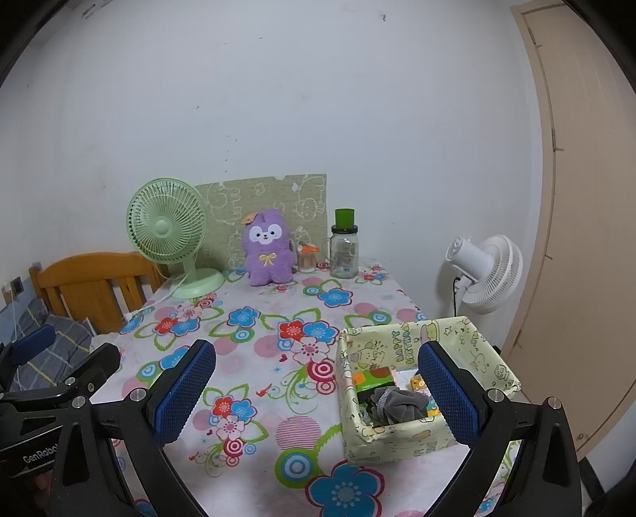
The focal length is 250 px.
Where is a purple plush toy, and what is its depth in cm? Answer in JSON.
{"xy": [270, 259], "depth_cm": 64.0}
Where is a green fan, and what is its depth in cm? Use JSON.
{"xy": [166, 218], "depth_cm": 47.0}
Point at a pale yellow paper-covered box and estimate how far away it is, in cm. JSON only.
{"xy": [382, 345], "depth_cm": 31.2}
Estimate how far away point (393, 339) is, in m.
0.311
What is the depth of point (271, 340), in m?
0.442
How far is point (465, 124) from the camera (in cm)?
65.3
